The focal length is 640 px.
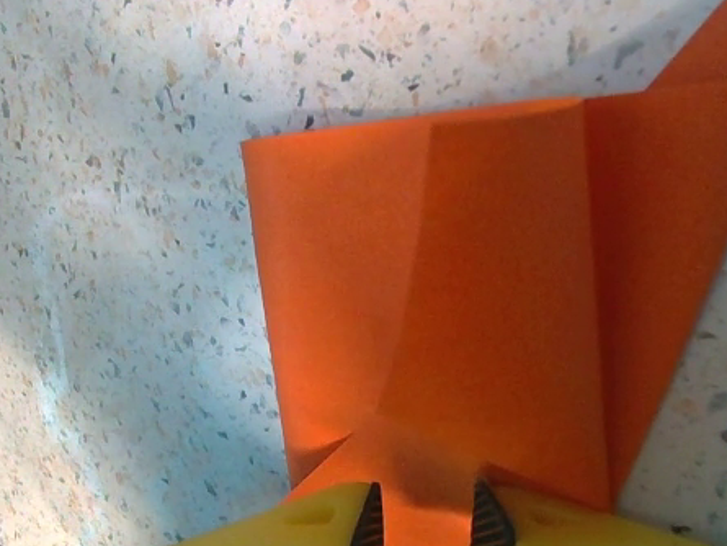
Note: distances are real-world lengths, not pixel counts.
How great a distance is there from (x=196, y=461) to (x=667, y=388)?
11.0 centimetres

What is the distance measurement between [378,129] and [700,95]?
41 millimetres

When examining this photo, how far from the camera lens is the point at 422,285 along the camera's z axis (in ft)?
0.284

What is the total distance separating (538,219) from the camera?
0.073m

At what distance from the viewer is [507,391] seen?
8.2 cm

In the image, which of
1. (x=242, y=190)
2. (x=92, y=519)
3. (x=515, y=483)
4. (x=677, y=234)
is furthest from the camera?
(x=92, y=519)

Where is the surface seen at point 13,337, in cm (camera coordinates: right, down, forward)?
(-10.8, 2.0, 20.7)

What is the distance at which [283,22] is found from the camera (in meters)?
0.098

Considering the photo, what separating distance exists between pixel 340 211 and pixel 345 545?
4.5 cm

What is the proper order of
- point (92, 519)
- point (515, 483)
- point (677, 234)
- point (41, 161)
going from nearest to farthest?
point (677, 234), point (515, 483), point (41, 161), point (92, 519)

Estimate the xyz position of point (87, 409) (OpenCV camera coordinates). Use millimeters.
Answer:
(-75, 37, 181)

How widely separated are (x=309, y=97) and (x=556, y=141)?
4.2cm

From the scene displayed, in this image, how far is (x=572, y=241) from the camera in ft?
0.234

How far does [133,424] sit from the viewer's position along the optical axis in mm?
165

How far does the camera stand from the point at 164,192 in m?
0.130

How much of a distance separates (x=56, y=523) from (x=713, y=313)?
0.741 ft

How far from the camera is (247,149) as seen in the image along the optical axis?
108 mm

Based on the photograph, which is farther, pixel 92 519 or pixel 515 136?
pixel 92 519

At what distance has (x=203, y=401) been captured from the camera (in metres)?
0.139

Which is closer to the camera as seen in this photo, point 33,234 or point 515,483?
point 515,483

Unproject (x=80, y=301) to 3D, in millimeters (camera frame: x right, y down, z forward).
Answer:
(-71, 7, 168)

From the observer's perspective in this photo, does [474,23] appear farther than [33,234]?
No
